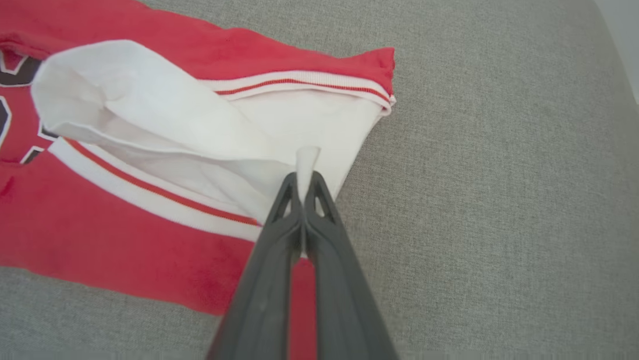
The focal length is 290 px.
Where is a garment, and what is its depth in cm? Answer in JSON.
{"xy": [75, 209], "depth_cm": 14.7}
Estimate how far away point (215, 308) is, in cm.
14.8
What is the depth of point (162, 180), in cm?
15.3
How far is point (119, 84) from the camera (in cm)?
14.8
